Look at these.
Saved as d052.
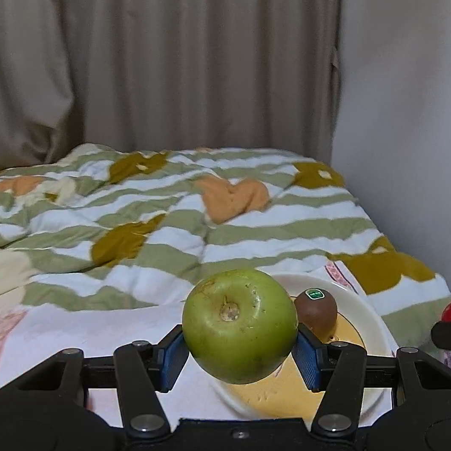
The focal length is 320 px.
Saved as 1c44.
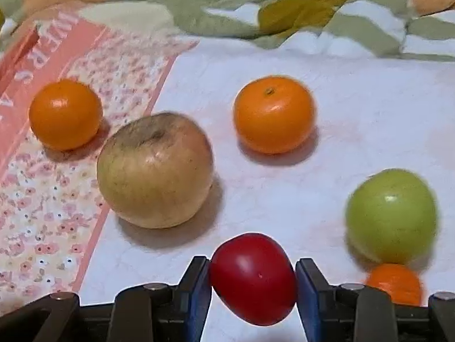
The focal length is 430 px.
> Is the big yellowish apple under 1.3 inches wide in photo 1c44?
No
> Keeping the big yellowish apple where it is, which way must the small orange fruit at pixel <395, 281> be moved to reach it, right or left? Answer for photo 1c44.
Left
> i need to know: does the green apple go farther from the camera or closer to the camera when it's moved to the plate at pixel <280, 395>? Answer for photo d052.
Farther
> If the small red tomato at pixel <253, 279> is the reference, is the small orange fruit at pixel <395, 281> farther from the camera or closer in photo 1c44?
Farther
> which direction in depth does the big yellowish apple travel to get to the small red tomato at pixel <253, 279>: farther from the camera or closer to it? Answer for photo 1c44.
Closer
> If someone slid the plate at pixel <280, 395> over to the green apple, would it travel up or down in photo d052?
Up
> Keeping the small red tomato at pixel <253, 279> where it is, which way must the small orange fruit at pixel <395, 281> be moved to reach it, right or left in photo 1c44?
Left
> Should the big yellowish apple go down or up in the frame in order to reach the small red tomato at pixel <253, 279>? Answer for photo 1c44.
Down
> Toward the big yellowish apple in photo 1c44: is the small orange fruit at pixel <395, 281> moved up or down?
Up
